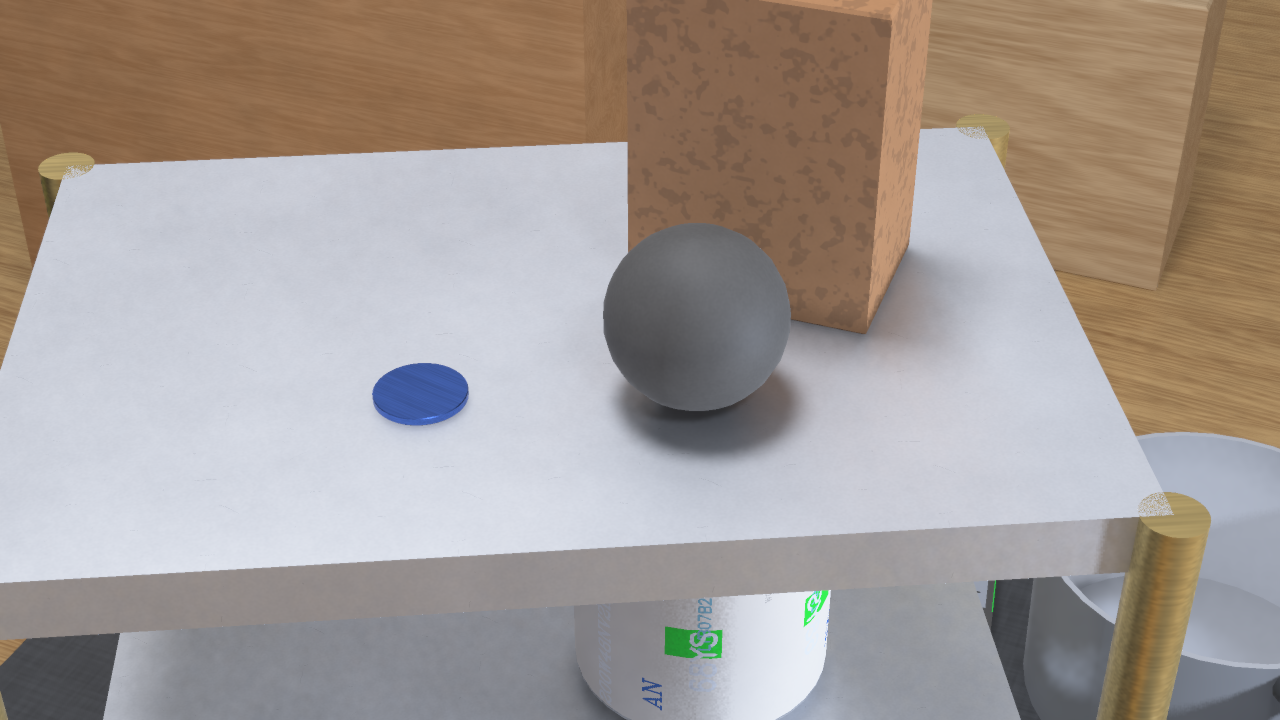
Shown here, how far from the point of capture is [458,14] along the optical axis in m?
1.753

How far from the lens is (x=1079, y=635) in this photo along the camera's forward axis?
0.872 metres

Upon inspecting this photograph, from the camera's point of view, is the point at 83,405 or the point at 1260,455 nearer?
the point at 83,405

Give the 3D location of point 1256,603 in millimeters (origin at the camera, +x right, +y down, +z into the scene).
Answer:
(324, 128, 992)

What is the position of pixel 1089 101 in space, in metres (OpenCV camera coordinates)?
(0.553, -0.318, 2.328)

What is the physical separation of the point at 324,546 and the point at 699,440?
0.088 m

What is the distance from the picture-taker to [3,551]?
398mm

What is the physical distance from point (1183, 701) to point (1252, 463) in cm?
16.6

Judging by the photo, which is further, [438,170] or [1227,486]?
[1227,486]

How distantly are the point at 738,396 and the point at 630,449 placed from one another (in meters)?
0.027

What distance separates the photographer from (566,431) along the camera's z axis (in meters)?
0.431

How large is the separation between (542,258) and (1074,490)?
0.504ft

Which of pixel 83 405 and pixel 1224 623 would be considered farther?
pixel 1224 623

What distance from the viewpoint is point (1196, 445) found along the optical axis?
964 mm

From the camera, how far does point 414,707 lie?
0.546m

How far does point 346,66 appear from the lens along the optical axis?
1838 millimetres

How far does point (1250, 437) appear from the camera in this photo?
2188mm

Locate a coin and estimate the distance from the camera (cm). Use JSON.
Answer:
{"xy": [420, 394], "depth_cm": 43.9}
